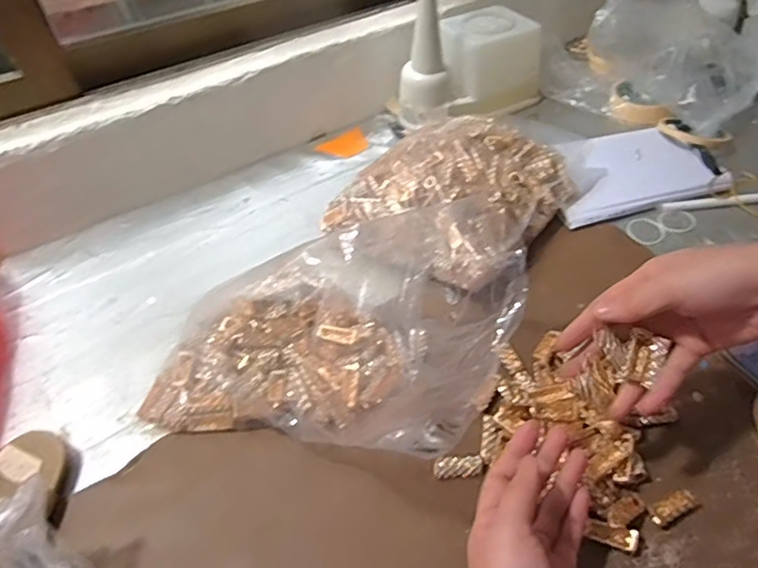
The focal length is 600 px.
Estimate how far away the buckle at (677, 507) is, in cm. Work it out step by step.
Edges: (651, 522), (693, 494)
Physical size ≈ 3.6 cm
Size in the image = √((693 − 651)² + (522 − 494)²) = 50 px
Distance from the camera = focal length × physical size / size in the image = 600 × 3.6 / 50 = 43.2 cm
